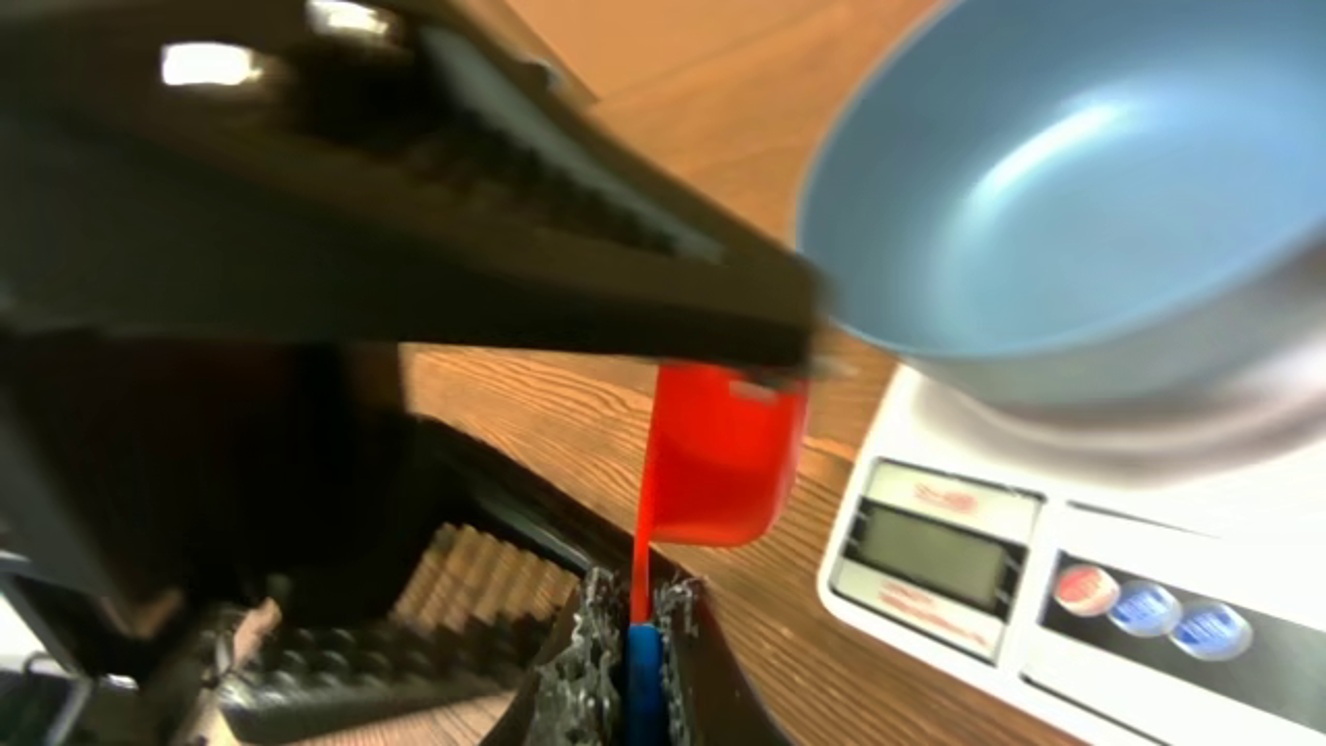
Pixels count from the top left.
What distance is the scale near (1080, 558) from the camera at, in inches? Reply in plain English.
From where the picture was taken, the scale near (1080, 558) is about 7.7 in away.
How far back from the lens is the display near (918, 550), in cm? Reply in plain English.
In camera coordinates, the display near (918, 550) has a depth of 23.5 cm.
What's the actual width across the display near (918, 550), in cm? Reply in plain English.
The width of the display near (918, 550) is 2.1 cm.
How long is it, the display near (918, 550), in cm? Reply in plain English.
Taking its longest dimension, the display near (918, 550) measures about 5.0 cm.
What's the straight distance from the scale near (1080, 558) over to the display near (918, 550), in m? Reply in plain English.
Between the scale near (1080, 558) and the display near (918, 550), the distance is 0.051 m.
